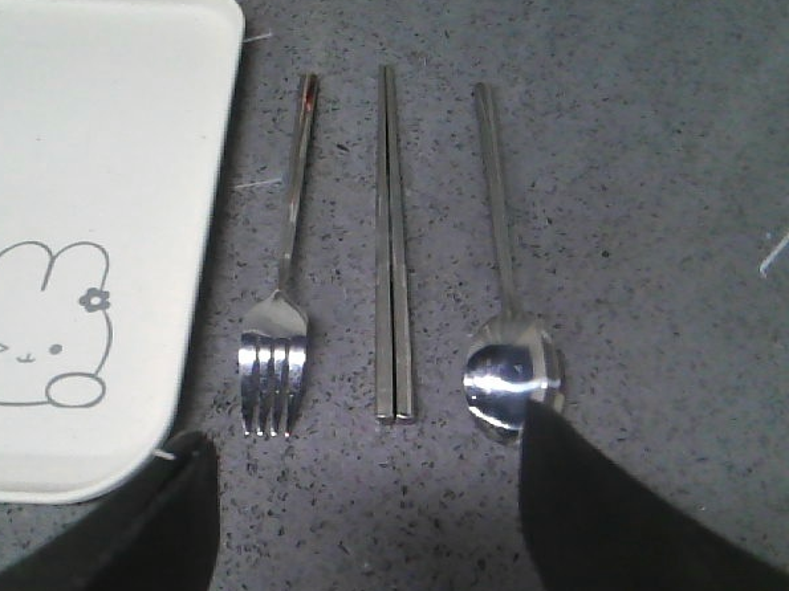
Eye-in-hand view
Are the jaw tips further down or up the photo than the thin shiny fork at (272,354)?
down
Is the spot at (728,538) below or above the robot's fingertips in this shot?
below
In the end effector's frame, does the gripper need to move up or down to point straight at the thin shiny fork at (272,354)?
down
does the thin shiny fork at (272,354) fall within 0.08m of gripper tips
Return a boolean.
false
